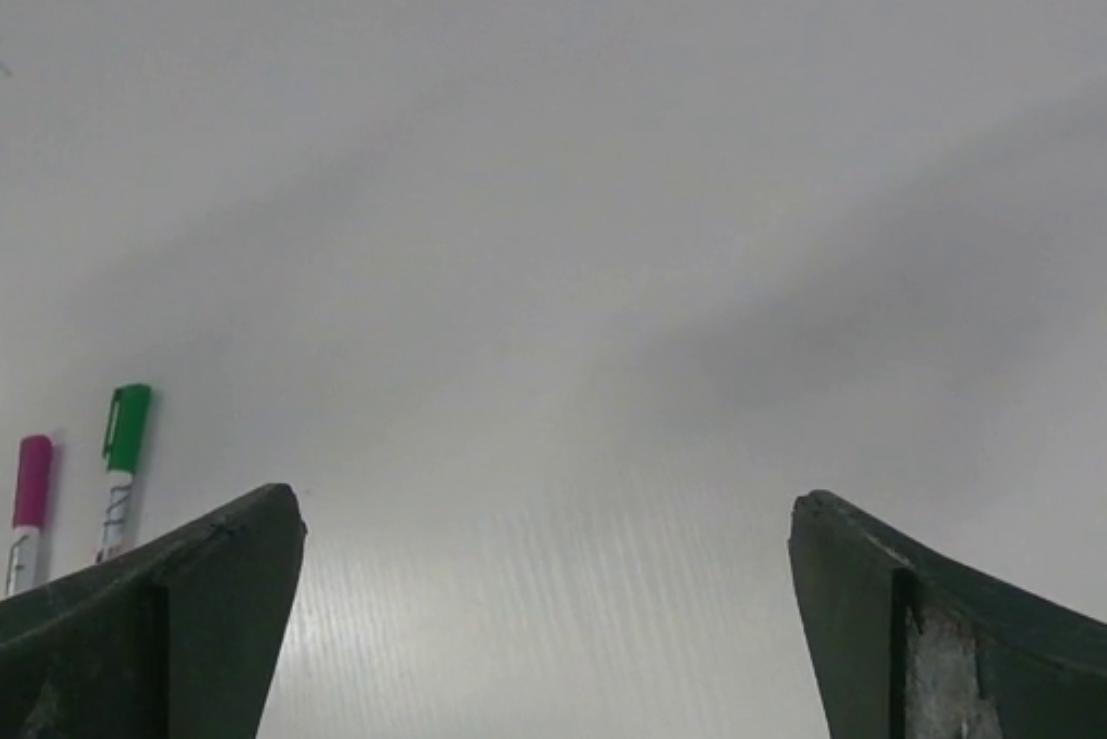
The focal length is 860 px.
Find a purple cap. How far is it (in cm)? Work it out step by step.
Pixel: (33, 462)
Opposite edges: (28, 524), (37, 436)
Apparent size = sqrt((37 - 28)^2 + (524 - 436)^2) = 88 px
True size ≈ 3.9 cm
Distance = focal length * true size / apparent size = 860 * 3.9 / 88 = 38.1 cm
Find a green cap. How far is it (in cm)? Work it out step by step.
Pixel: (131, 404)
Opposite edges: (117, 468), (134, 383)
Apparent size = sqrt((134 - 117)^2 + (468 - 383)^2) = 87 px
True size ≈ 3.8 cm
Distance = focal length * true size / apparent size = 860 * 3.8 / 87 = 37.6 cm
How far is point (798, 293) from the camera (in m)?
0.343
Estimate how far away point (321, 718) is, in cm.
31.4
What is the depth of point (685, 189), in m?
0.371
